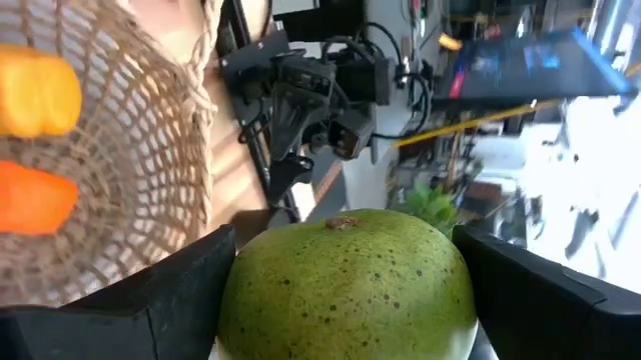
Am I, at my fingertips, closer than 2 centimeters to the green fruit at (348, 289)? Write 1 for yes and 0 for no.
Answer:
0
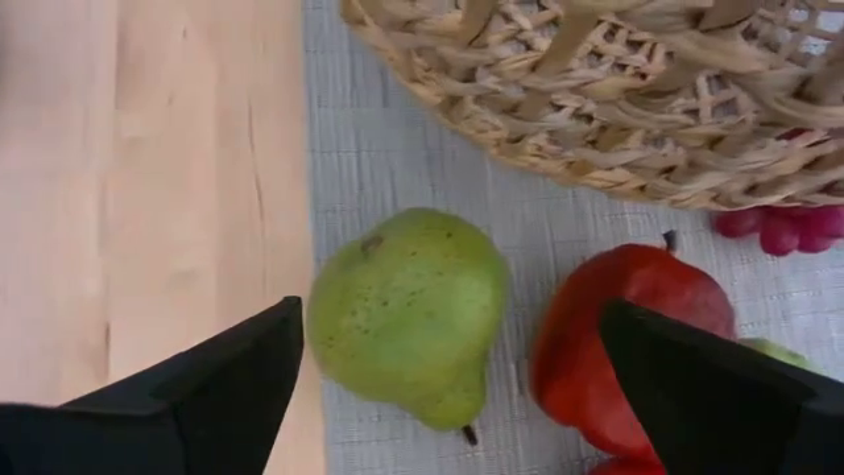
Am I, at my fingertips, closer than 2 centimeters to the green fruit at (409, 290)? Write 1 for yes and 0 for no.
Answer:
0
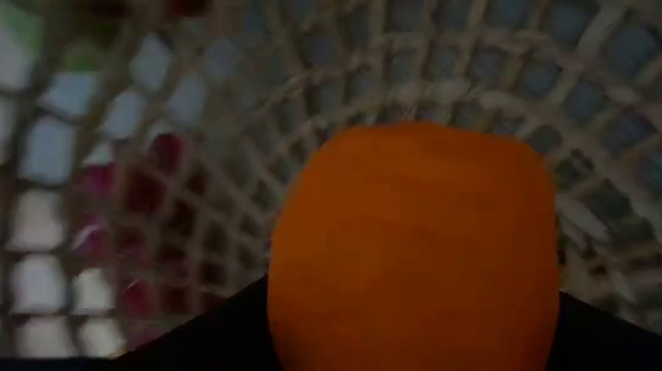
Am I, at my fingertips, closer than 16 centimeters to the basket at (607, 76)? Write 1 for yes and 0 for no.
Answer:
1
